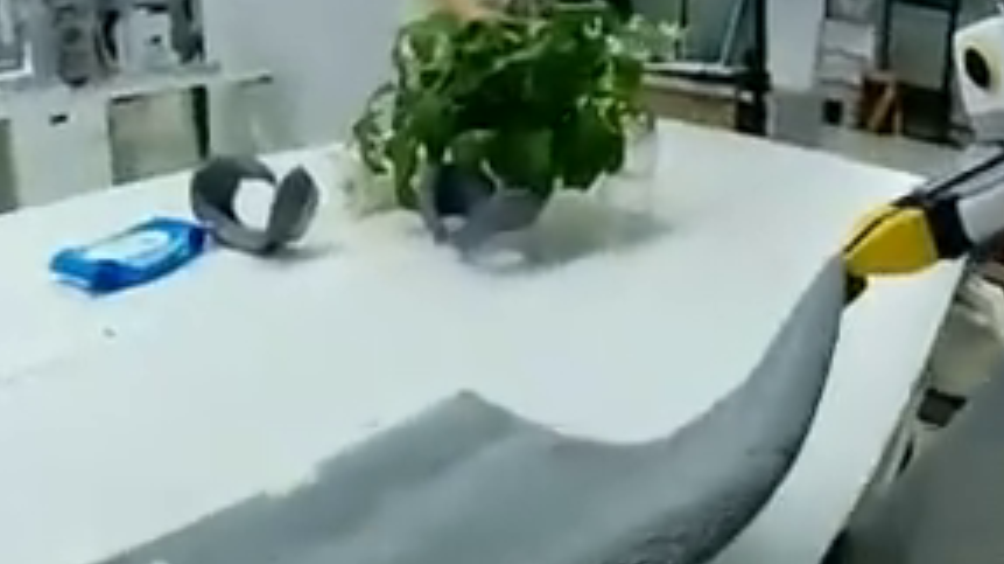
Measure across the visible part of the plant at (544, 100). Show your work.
True size ≈ 37.2 cm
Opposite edges: (366, 114), (642, 93)
Apparent size = √((642 - 366)² + (114 - 93)²) = 277 px
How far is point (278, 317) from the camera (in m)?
0.71
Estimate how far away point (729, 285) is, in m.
0.78
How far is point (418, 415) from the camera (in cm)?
53.7
